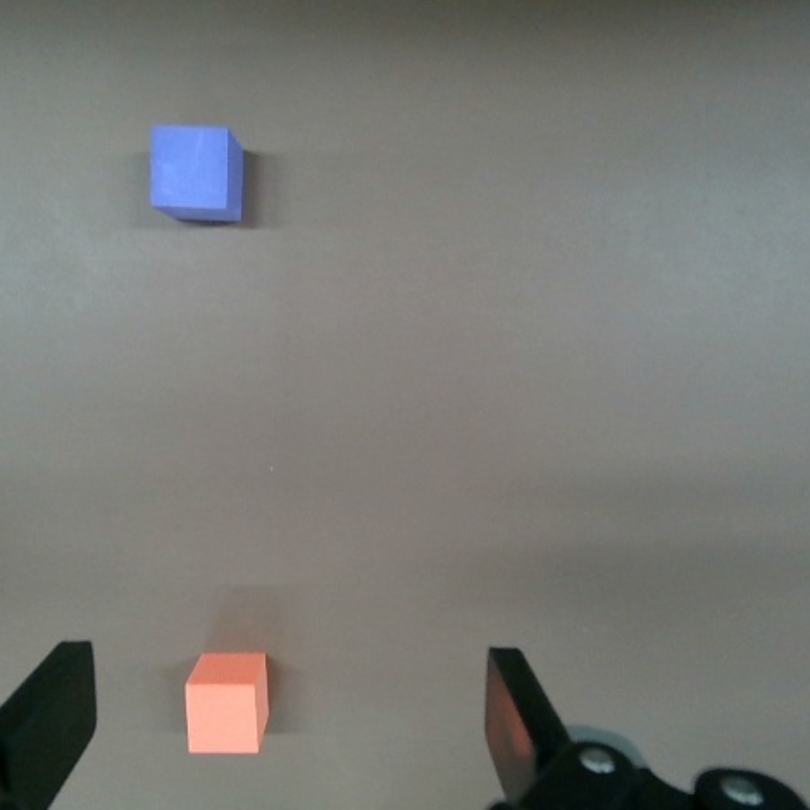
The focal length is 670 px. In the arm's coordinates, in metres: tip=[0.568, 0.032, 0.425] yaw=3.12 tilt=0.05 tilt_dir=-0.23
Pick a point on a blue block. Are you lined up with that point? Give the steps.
Blue block: at (195, 164)
Spot straight below the gripper: (346, 432)
Offset right in the picture ~ -0.112 m
Offset up in the picture ~ 0.217 m
Picture right, in the arm's axes = (cos(yaw), sin(yaw)) = (cos(3.12), sin(3.12)) = (-1.000, 0.022)
Picture up, in the arm's axes = (-sin(yaw), cos(yaw)) = (-0.022, -1.000)
Move = offset right * picture right + offset up * picture up = -0.112 * (-1.000, 0.022) + 0.217 * (-0.022, -1.000) = (0.107, -0.219) m
New position = tip + move = (0.568, 0.032) + (0.107, -0.219) = (0.675, -0.187) m
Distance to move = sqrt(0.107**2 + (-0.219)**2) = 0.244 m
Lined up (within 0.02 m)? 0.244 >= 0.02, so no
